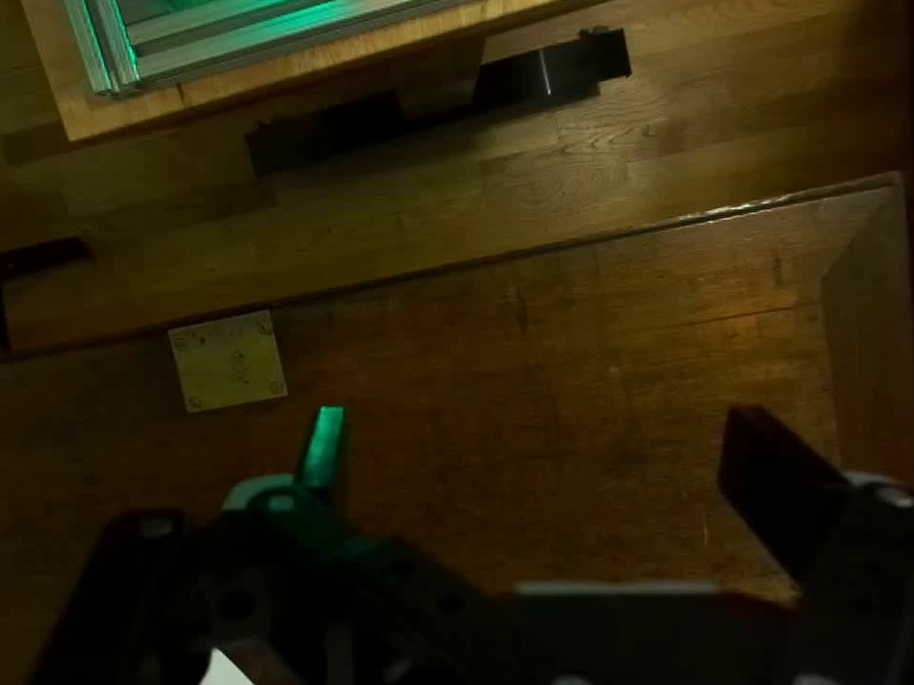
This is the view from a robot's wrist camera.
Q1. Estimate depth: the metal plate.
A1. 0.530m

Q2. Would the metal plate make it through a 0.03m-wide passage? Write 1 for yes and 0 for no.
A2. 0

